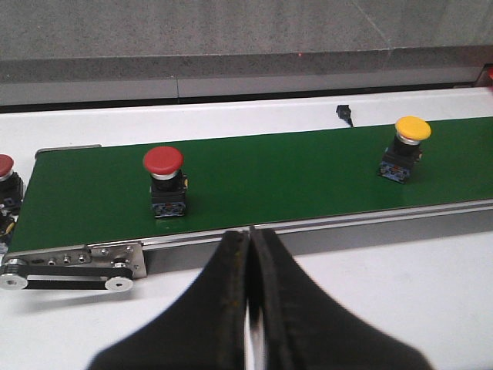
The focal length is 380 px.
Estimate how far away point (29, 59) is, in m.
0.577
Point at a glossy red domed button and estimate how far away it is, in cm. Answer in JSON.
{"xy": [162, 159], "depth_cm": 37.2}
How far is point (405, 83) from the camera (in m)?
0.725
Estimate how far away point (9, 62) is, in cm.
57.5
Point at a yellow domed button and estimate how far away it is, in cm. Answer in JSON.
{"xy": [411, 127], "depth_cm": 42.0}
